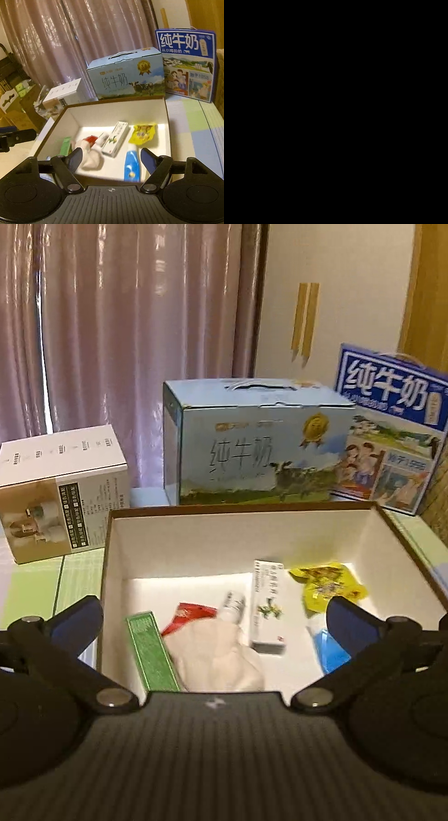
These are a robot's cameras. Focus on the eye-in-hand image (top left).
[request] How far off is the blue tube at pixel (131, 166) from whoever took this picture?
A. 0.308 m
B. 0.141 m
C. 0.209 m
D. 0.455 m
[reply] A
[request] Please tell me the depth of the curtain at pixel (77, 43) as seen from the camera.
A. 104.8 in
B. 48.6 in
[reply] B
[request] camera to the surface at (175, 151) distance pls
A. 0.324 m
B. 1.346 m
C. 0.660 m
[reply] A
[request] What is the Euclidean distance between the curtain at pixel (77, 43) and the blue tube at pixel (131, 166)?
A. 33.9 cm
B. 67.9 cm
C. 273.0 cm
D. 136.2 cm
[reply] D
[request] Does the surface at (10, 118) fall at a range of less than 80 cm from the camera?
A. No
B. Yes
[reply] A
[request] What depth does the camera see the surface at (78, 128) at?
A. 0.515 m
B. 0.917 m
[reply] A
